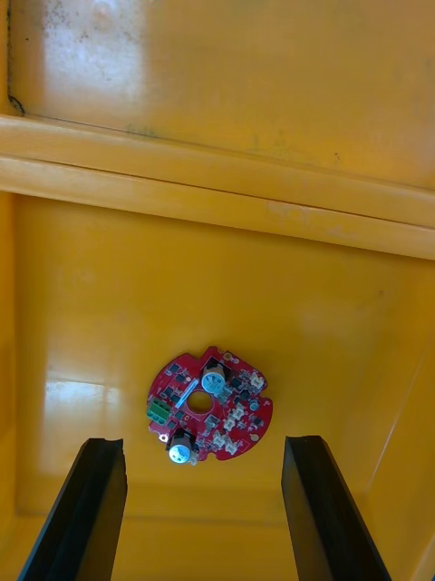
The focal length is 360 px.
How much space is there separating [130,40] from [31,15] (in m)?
0.05

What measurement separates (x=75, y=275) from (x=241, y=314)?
0.377ft

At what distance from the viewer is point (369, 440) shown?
0.30m

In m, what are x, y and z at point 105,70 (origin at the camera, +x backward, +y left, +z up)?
(-0.196, 0.057, 0.117)

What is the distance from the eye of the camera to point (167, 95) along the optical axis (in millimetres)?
202

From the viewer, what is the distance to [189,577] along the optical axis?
28.6 cm

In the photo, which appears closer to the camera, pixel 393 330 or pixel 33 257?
pixel 33 257

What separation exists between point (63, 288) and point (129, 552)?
0.23 m

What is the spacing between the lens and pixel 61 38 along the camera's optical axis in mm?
190

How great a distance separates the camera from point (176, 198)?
6.23 inches

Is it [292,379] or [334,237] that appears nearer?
[334,237]

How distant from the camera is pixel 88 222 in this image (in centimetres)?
22.3

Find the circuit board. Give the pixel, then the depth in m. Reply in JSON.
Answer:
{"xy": [207, 407], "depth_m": 0.266}

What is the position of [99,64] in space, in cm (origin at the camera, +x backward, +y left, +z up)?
(-19.5, 6.1, 12.0)

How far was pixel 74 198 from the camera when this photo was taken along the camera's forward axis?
155 mm

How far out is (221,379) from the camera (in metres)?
0.24

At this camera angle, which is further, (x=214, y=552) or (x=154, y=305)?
(x=214, y=552)

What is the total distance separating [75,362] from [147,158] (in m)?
0.17
